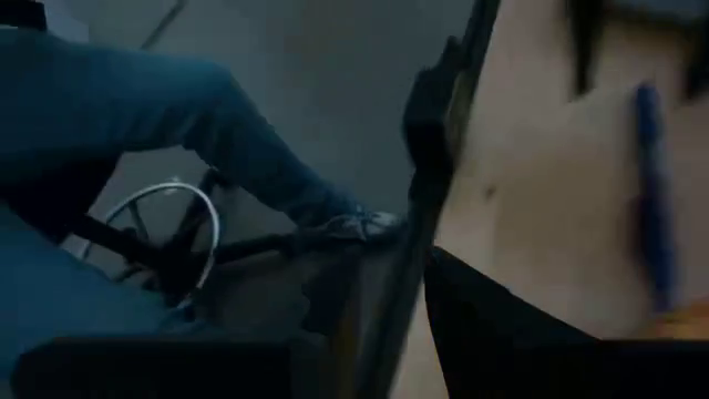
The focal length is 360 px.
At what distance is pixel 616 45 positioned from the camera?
24.1cm

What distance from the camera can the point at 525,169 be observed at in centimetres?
21.5

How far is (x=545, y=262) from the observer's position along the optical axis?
186 millimetres

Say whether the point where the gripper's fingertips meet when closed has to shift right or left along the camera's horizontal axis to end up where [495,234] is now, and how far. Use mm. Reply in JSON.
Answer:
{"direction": "right", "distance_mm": 67}

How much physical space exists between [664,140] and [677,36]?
87mm

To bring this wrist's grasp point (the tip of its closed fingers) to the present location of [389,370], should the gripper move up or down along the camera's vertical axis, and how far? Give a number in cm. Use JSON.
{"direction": "down", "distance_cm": 6.7}

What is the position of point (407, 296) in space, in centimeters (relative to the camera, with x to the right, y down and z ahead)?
(2.8, 5.2, 19.8)

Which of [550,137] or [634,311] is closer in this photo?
[634,311]

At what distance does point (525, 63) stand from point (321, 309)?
0.842 ft

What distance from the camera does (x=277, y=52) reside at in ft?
4.39

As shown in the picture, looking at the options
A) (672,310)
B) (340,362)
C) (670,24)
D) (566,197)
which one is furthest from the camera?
(670,24)

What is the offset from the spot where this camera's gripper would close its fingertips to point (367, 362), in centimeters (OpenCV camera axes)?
(-0.5, 6.5, 7.7)

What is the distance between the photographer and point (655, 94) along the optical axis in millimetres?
216

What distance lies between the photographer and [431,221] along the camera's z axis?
215mm

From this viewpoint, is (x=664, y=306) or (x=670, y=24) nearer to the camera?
(x=664, y=306)

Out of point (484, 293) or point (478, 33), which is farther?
point (478, 33)

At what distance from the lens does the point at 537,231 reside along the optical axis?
19.5 cm

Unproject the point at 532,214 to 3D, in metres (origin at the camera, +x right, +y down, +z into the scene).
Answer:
(0.098, 0.007, 0.200)

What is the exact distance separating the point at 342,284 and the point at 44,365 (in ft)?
0.17

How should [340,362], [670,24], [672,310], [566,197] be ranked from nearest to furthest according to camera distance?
[340,362] < [672,310] < [566,197] < [670,24]

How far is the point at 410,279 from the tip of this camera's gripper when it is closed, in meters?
0.10

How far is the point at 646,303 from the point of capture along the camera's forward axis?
6.48 inches

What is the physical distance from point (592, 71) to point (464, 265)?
0.22 meters

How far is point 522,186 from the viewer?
210 mm

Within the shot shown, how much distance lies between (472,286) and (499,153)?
16.8 centimetres

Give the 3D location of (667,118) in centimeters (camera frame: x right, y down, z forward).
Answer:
(18.0, -4.8, 20.6)

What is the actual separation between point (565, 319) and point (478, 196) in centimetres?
7.9
